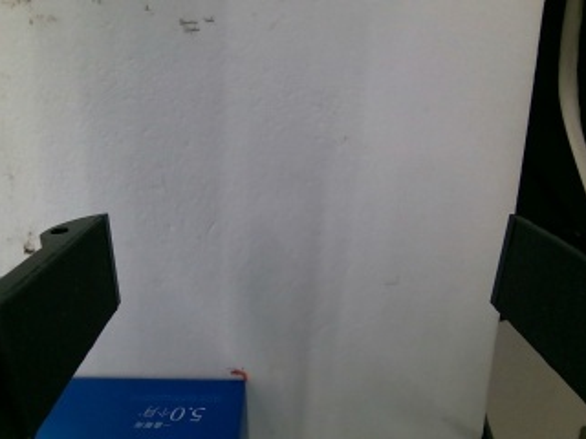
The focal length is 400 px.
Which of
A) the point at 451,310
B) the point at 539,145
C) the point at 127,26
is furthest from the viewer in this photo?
the point at 539,145

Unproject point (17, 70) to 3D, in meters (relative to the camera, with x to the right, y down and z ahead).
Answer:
(-0.134, -0.072, 0.183)

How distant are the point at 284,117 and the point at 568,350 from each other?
14.9cm

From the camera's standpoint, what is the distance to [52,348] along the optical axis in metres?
0.068

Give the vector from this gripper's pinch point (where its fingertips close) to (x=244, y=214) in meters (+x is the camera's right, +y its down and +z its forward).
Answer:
(-0.028, -0.010, 0.093)

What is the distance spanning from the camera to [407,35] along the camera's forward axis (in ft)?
0.618

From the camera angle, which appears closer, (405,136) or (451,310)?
(405,136)

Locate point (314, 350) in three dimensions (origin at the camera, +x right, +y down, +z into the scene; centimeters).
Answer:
(1.2, 7.5, 22.8)

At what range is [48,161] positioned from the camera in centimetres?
19.5

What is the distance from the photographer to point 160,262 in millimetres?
211

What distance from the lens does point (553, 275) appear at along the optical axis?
0.272ft

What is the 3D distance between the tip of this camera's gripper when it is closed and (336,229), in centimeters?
9.9

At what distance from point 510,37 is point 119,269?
22.6 centimetres

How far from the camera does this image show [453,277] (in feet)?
0.724

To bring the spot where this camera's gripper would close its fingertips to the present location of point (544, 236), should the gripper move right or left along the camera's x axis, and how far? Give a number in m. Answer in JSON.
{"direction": "right", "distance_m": 0.049}

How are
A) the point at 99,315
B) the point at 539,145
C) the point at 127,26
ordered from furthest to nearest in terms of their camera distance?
1. the point at 539,145
2. the point at 127,26
3. the point at 99,315

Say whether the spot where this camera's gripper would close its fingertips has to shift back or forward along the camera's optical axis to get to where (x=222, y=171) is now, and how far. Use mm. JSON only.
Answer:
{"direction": "forward", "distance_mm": 87}

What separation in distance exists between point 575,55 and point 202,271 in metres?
0.289

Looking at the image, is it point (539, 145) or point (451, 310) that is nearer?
point (451, 310)

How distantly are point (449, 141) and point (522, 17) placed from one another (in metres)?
0.063

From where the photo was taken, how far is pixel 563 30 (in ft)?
0.926

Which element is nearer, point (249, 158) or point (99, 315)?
point (99, 315)

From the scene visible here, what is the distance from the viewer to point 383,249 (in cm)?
21.5

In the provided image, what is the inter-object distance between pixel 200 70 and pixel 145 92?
2.9 cm

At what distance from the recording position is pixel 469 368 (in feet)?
0.773

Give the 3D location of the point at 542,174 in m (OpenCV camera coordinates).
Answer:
(0.186, -0.033, 0.306)
